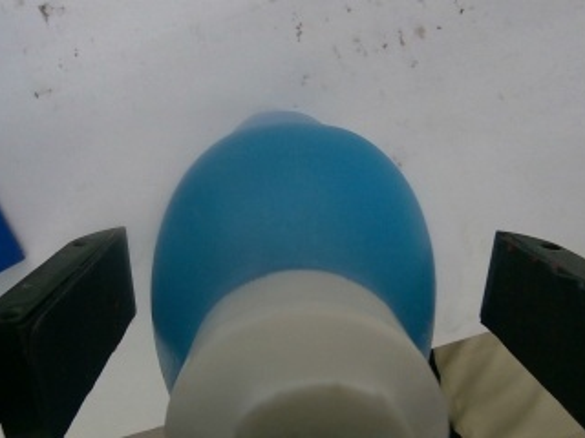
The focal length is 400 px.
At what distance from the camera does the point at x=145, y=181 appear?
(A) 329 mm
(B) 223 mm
B

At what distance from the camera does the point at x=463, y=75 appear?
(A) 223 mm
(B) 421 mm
A

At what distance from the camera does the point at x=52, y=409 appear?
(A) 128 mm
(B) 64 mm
B

